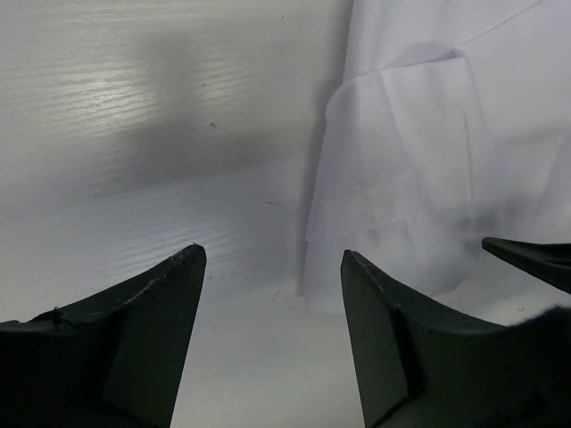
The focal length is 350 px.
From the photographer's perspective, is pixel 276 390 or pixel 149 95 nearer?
pixel 149 95

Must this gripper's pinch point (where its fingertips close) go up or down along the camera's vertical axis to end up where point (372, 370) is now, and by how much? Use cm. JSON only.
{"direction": "down", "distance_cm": 2.5}

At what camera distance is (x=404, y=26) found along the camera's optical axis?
0.198 m

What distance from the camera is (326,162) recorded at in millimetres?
214

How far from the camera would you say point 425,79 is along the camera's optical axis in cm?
21.3

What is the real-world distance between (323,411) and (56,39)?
0.310 metres

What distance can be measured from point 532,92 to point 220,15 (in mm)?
213

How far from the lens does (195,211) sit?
0.661 feet

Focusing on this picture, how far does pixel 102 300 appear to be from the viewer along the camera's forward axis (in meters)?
0.088

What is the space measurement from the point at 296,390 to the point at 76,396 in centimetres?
23.9

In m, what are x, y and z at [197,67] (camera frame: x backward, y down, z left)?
(-0.176, -0.076, 0.045)

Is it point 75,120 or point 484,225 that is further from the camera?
point 484,225

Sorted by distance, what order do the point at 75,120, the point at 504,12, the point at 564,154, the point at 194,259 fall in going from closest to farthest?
1. the point at 194,259
2. the point at 75,120
3. the point at 504,12
4. the point at 564,154

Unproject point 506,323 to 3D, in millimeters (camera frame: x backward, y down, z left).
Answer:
(-322, 98, -205)

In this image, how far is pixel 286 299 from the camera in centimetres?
24.1

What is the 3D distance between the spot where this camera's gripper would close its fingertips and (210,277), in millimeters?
83

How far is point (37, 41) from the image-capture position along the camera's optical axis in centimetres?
15.5

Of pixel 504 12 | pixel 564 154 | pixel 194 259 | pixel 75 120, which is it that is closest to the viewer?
pixel 194 259

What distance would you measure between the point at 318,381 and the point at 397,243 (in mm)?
127

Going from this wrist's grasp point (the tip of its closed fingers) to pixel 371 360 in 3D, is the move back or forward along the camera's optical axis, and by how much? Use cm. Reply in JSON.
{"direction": "back", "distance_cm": 5.4}

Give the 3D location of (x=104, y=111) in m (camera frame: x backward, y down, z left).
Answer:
(-0.171, -0.052, 0.089)

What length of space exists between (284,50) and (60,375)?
17.6 cm

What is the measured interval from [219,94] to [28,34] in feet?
0.283

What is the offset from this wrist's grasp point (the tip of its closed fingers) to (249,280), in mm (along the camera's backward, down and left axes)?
(-78, 24, 17)

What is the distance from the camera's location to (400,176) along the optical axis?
230 millimetres

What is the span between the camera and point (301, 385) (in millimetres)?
274
